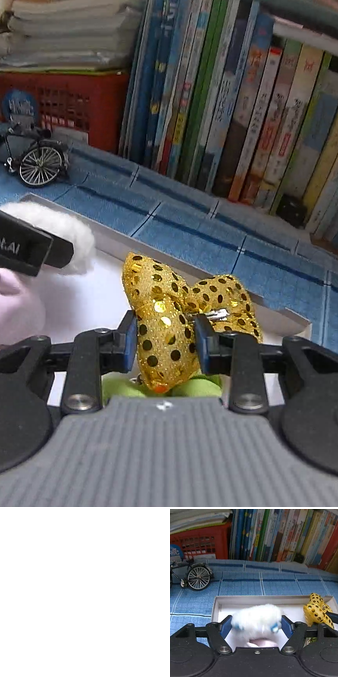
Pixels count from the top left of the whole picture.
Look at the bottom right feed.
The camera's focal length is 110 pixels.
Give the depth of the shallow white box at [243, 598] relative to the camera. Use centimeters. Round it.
22 centimeters.

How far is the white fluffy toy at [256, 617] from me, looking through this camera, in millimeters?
137 millimeters.

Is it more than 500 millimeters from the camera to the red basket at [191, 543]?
Nope.

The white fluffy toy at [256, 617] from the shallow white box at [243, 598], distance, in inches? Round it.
4 inches.

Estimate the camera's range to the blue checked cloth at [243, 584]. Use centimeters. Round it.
29 centimeters.

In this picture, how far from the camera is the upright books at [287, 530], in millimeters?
283 millimeters.

